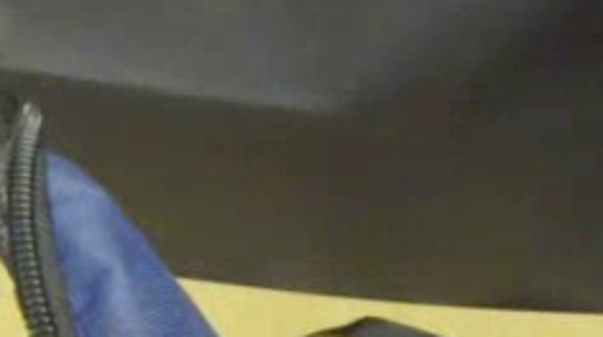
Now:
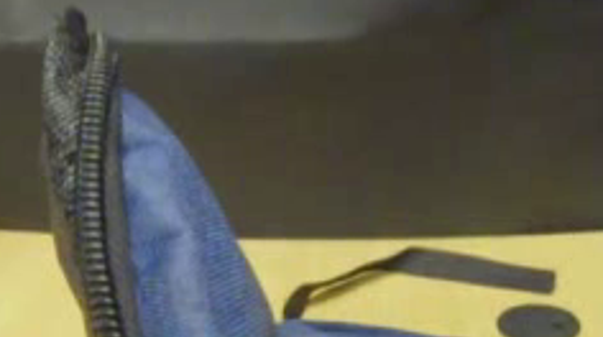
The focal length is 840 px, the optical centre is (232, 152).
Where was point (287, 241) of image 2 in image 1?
[247, 290]
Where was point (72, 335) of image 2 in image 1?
out of view
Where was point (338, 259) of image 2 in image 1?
[294, 321]
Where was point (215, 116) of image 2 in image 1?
[176, 178]
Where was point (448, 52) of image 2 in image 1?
[429, 131]
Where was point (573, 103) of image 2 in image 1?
[548, 193]
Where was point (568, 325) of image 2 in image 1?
out of view
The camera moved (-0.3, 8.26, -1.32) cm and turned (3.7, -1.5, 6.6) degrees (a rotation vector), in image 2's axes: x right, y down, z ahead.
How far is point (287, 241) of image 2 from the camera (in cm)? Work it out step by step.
Same point in image 1: (247, 290)
Lens distortion: too large to triangulate
Depth ~ 66.1 cm
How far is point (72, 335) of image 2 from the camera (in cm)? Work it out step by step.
Same point in image 1: out of view, so can't triangulate
Depth ~ 52.2 cm
